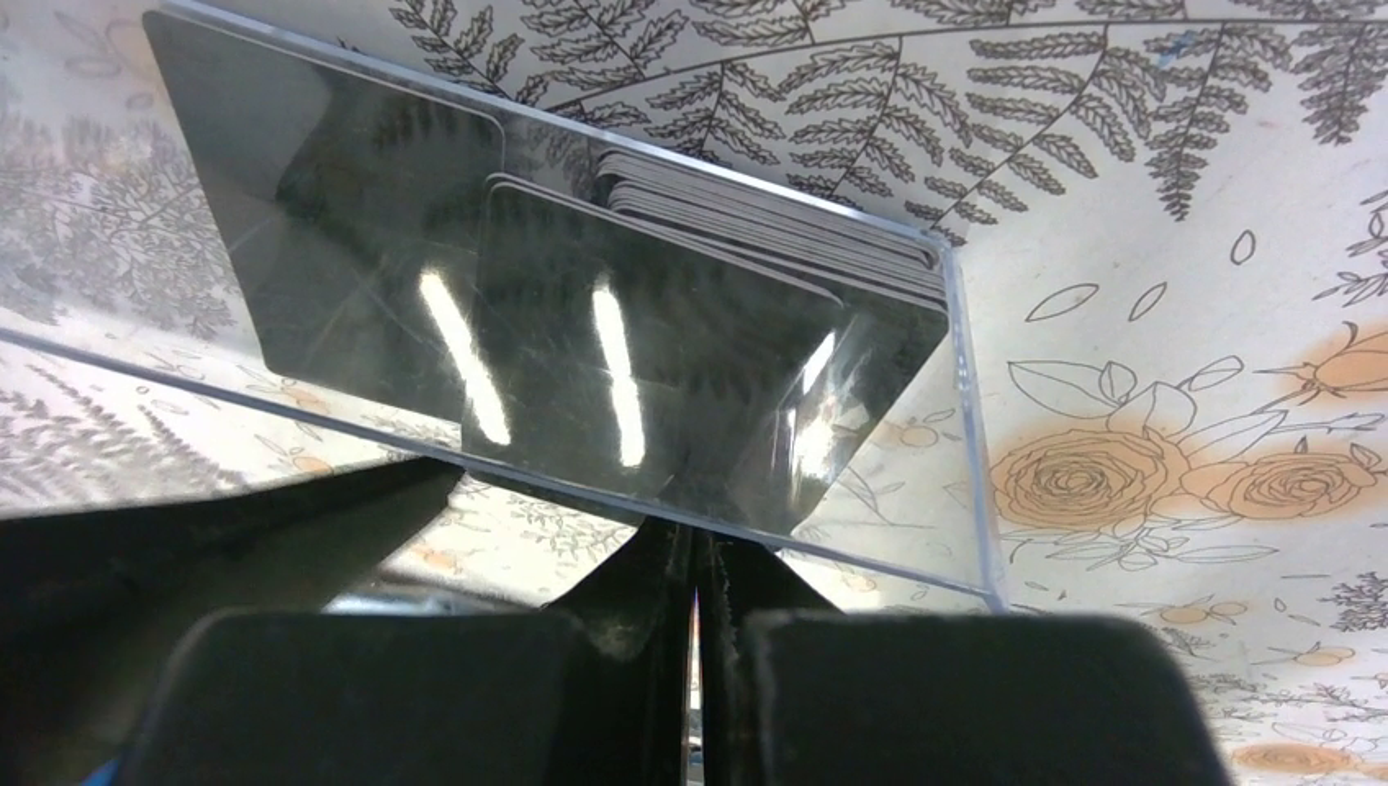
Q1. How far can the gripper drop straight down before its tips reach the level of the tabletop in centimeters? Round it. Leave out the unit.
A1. 2

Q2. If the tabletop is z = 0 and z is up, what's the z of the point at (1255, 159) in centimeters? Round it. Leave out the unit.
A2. 0

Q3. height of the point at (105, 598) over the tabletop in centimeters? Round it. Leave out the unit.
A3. 8

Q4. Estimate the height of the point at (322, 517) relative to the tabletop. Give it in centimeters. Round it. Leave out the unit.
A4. 6

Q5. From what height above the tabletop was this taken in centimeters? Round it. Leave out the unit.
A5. 10

